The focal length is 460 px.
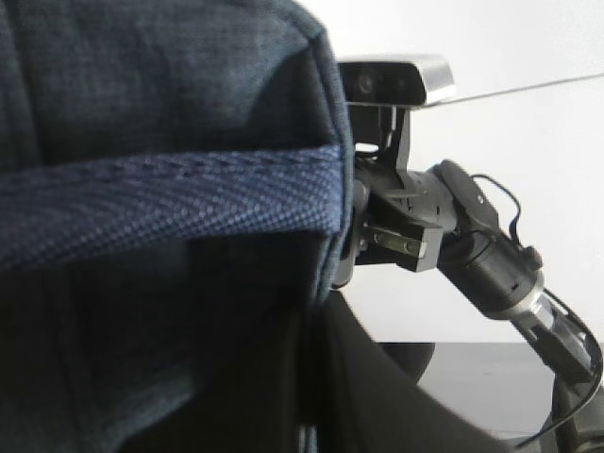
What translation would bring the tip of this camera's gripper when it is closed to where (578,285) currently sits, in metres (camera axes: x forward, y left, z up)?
(0.670, -0.465, -0.094)

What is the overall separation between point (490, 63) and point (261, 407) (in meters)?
0.71

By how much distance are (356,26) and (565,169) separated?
0.38 m

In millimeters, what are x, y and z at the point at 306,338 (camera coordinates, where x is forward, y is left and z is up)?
(99, -1, -27)

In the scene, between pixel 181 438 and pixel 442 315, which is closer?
pixel 181 438

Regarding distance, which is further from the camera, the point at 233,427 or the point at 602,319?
the point at 602,319

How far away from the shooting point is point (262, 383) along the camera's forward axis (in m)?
0.07

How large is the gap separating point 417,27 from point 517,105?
0.19m

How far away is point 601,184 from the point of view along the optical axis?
71.2cm

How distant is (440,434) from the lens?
6.0 centimetres

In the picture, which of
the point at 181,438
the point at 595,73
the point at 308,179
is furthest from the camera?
the point at 595,73

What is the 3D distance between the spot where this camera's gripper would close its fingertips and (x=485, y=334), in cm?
81.5

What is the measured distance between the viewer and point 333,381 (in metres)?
0.08

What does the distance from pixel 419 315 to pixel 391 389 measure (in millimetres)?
820

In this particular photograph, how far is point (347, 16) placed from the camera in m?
0.68

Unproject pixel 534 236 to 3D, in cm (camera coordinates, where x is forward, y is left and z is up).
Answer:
(76.6, -38.1, -4.1)

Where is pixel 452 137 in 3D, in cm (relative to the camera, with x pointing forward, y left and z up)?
(72.4, -23.4, 11.5)

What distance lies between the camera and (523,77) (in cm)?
67.3

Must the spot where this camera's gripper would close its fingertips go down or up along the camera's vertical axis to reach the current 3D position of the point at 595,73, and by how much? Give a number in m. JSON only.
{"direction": "up", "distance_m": 0.224}

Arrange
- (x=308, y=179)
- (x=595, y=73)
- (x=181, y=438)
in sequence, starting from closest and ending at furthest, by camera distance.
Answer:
(x=181, y=438) < (x=308, y=179) < (x=595, y=73)

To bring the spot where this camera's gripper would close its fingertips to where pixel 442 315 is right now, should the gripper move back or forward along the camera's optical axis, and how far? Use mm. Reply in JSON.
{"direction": "forward", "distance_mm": 722}

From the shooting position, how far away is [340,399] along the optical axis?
0.07 meters

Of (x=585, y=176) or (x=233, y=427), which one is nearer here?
(x=233, y=427)

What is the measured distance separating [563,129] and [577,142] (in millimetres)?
28

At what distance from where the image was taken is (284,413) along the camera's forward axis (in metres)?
0.07

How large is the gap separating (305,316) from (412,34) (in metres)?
0.66

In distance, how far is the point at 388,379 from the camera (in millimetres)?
77
